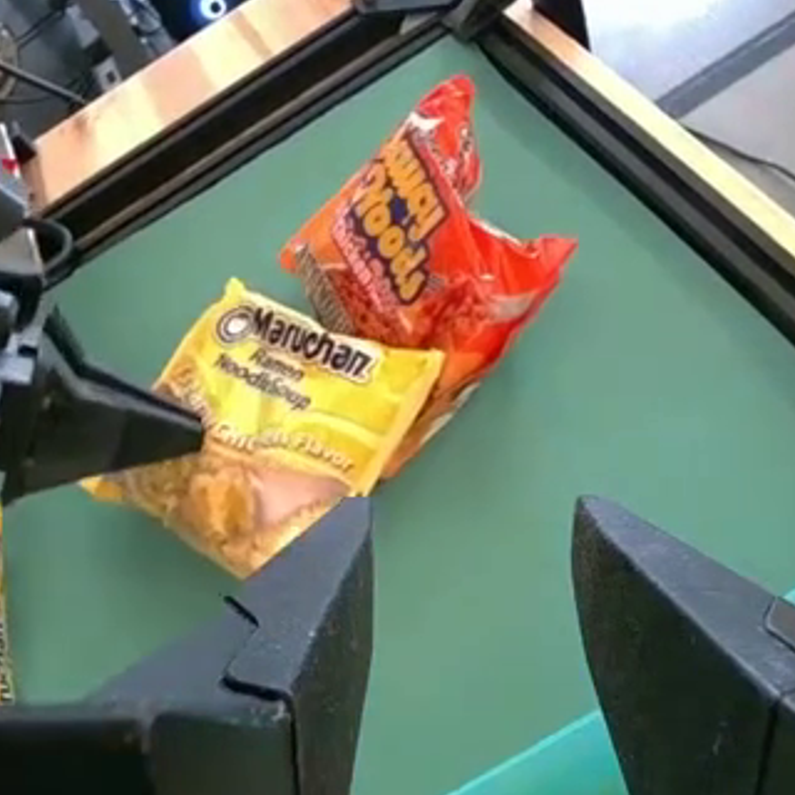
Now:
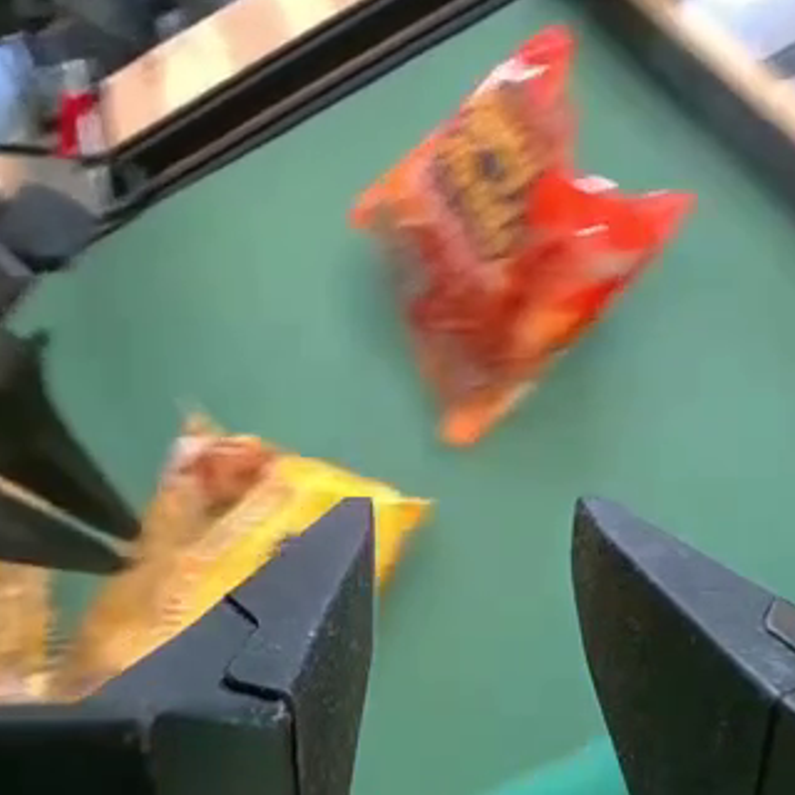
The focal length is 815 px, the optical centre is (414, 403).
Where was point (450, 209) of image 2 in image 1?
[366, 255]
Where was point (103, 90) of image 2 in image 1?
[31, 151]
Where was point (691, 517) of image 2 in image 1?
hidden
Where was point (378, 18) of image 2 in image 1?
[296, 72]
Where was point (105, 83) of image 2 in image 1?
[34, 143]
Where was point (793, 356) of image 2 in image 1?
[690, 378]
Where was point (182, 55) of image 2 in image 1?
[111, 113]
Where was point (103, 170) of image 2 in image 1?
[32, 230]
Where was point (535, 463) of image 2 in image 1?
[458, 493]
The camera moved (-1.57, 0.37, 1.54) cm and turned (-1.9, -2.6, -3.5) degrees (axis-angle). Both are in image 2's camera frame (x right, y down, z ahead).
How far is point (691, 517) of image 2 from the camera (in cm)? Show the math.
Match in image 1: hidden, so can't triangulate
Depth ≈ 28.2 cm
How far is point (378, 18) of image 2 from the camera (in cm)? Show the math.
Match in image 1: (296, 72)
Lens distortion: small
With the camera's turn undone = (296, 72) rotated by (1.9, 2.6, 3.5) degrees = (353, 36)
Shift in x = 353 - 378 = -25 px
Pixels from centre = 353 - 414 = -61 px
Depth = (focal length * move right - pixels from centre * move ahead) / shift = (815 * (-1.57) - (-61) * 1.54) / (-25) = (-1279.55 - (-93.94)) / (-25) = -1185.61 / (-25) = 47.4 cm
